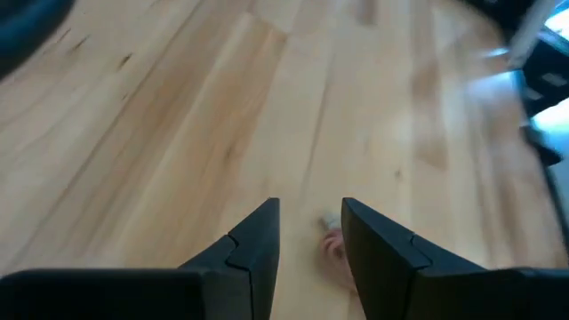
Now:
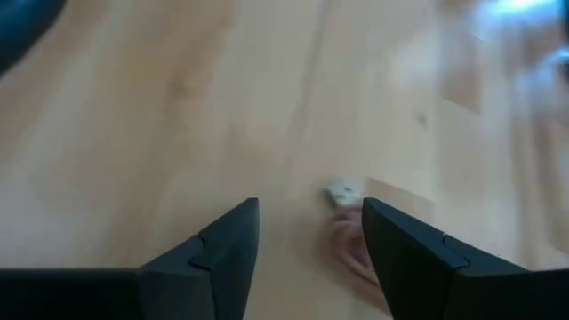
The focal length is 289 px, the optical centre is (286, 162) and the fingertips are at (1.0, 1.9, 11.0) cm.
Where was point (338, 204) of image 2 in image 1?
[329, 227]
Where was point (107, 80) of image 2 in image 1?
[188, 153]
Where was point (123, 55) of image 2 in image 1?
[197, 136]
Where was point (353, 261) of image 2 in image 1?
[339, 270]
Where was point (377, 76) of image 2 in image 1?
[365, 143]
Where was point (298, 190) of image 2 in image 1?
[302, 219]
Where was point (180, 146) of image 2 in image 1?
[228, 192]
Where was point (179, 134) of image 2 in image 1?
[227, 185]
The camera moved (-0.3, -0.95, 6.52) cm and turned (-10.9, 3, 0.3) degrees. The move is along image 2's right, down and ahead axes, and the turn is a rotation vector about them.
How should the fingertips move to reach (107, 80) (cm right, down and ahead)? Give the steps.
In image 1: (188, 153)
Lens distortion: small
Without the rotation = (188, 153) rotated by (10.9, -3, -0.3) degrees = (168, 97)
Disparity in x = 168 - 107 = 61 px
Pixels from centre = 168 - 286 = -118 px
Depth = (focal length * move right - pixels from centre * move ahead) / disparity = (289 * (-0.3) - (-118) * 6.52) / 61 = (-86.7 - (-769.36)) / 61 = 682.66 / 61 = 11.2 cm
Right of the camera = (x - centre x) * depth / focal length = (107 - 286) * 11.2 / 289 = -6.9 cm
Down from the camera = (y - centre y) * depth / focal length = (80 - 162) * 11.2 / 289 = -3.2 cm
Offset = (right, down, depth) - fingertips = (-6.9, -3.2, 11.2) - (1.0, 1.9, 11.0) = (-7.9, -5.1, 0.2) cm
If I closed now, would that point be between the fingertips? no
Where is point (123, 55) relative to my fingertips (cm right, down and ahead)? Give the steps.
In image 1: (197, 136)
Lens distortion: small
Without the rotation = (197, 136) rotated by (10.9, -3, -0.3) degrees = (176, 78)
Disparity in x = 176 - 123 = 53 px
Pixels from centre = 176 - 286 = -110 px
Depth = (focal length * move right - pixels from centre * move ahead) / disparity = (289 * (-0.3) - (-110) * 6.52) / 53 = (-86.7 - (-717.2)) / 53 = 630.5 / 53 = 11.9 cm
Right of the camera = (x - centre x) * depth / focal length = (123 - 286) * 11.9 / 289 = -6.7 cm
Down from the camera = (y - centre y) * depth / focal length = (55 - 162) * 11.9 / 289 = -4.4 cm
Offset = (right, down, depth) - fingertips = (-6.7, -4.4, 11.9) - (1.0, 1.9, 11.0) = (-7.7, -6.3, 0.9) cm
If I closed now, would that point be between the fingertips? no
